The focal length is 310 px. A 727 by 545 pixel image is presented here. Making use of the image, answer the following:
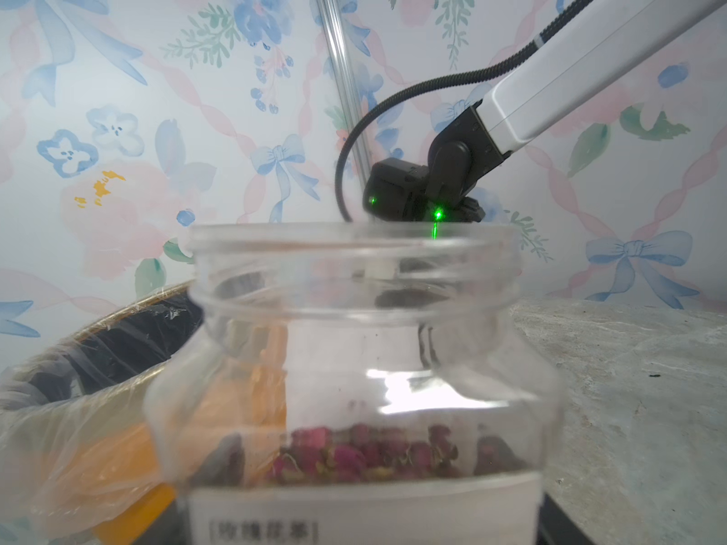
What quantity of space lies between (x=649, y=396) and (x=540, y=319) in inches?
7.63

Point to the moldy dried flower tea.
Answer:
(357, 455)

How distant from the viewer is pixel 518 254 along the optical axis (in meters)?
0.677

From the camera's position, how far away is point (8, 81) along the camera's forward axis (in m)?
0.405

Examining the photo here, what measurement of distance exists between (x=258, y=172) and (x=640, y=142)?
2.267 feet

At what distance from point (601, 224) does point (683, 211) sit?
106 mm

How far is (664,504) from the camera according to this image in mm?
283

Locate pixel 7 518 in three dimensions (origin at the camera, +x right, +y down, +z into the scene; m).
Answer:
(-0.225, 0.146, 0.188)

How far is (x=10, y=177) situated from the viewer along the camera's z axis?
0.407 meters

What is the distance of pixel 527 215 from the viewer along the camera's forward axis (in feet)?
2.140

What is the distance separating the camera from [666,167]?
19.28 inches

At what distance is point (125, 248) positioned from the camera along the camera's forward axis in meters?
0.497

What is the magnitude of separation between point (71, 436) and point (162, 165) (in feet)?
1.545

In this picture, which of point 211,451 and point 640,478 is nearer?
point 211,451

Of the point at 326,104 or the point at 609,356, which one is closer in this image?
the point at 609,356

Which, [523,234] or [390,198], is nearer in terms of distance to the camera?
[390,198]

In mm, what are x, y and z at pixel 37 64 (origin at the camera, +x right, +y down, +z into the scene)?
(-450, -270, 422)

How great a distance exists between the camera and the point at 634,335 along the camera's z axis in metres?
0.473
